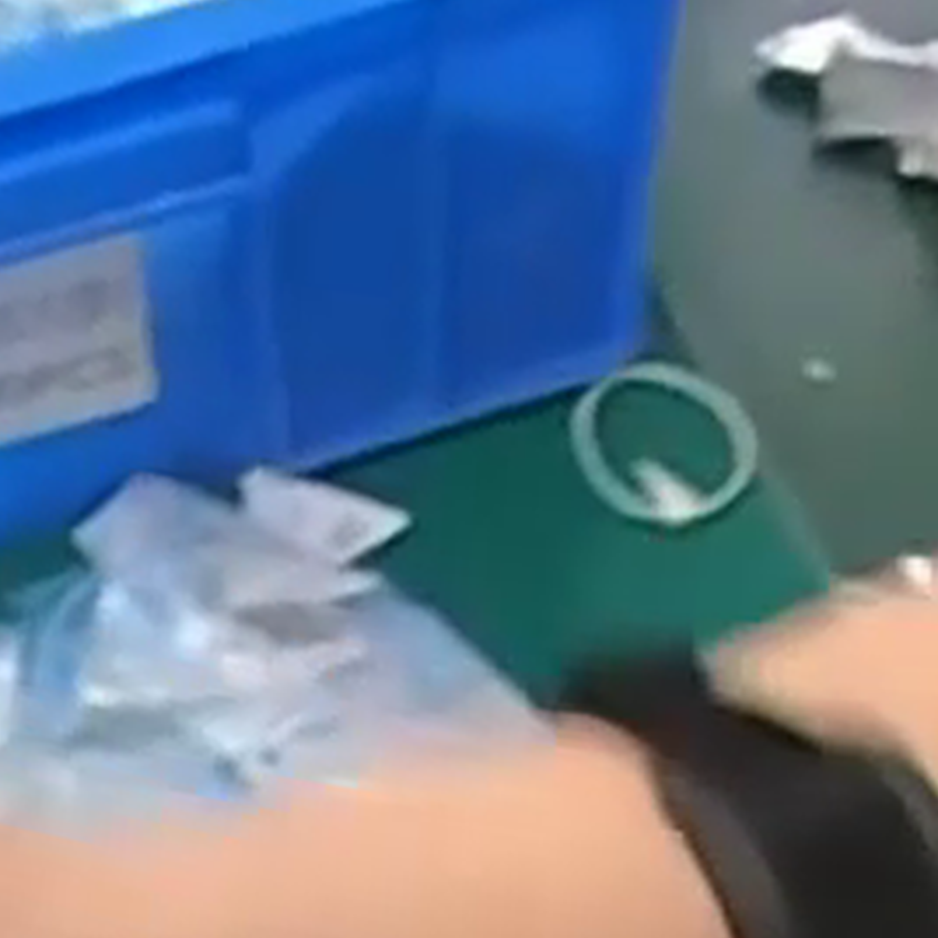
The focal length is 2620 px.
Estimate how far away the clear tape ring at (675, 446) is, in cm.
66.8
